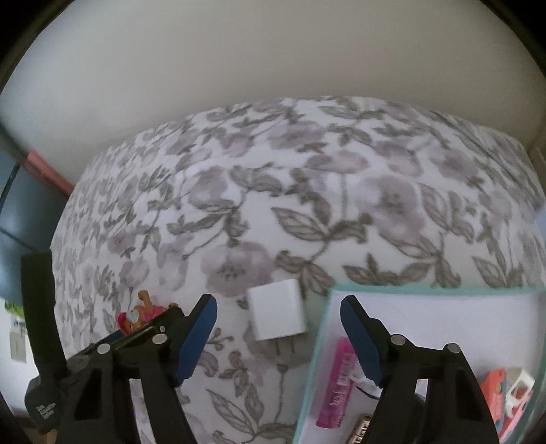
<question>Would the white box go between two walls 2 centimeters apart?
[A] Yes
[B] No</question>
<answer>[B] No</answer>
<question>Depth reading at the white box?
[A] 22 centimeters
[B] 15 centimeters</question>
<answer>[B] 15 centimeters</answer>
